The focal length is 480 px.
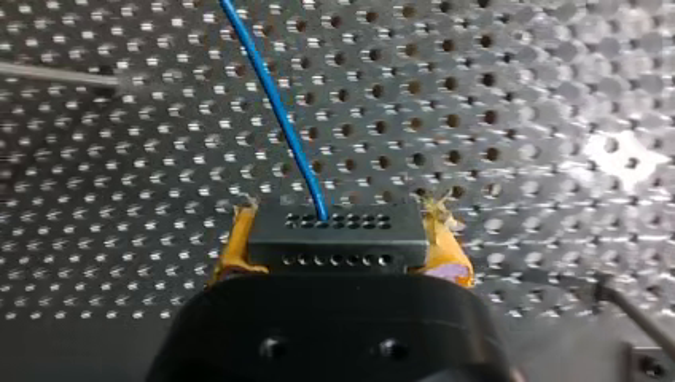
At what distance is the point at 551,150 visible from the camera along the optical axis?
27.1 cm

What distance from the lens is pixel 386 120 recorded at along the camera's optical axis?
0.28m

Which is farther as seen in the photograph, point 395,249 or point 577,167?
point 577,167

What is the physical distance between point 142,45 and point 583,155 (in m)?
0.27

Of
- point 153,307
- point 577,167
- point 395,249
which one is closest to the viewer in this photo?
point 395,249

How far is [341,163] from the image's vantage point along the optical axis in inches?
11.52

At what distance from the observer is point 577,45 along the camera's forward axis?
10.16 inches

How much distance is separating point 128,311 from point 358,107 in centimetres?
21.4

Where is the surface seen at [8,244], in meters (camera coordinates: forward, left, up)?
(0.344, 0.237, -0.029)

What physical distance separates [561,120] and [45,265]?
0.35 meters

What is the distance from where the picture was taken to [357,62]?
0.28 meters

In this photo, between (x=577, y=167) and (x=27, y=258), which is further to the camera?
(x=27, y=258)

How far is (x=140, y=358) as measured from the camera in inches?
13.31

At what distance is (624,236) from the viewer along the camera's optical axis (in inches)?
10.63

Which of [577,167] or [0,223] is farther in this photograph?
[0,223]

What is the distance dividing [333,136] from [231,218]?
85 millimetres

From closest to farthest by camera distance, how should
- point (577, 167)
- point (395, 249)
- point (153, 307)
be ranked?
point (395, 249), point (577, 167), point (153, 307)

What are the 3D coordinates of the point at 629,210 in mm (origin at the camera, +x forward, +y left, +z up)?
(268, -161, -4)

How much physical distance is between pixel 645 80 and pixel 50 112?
0.36 meters

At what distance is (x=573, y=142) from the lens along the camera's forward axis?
10.54 inches

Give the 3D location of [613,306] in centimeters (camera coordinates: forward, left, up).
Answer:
(27.7, -15.8, -5.9)

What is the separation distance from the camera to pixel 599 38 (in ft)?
0.83
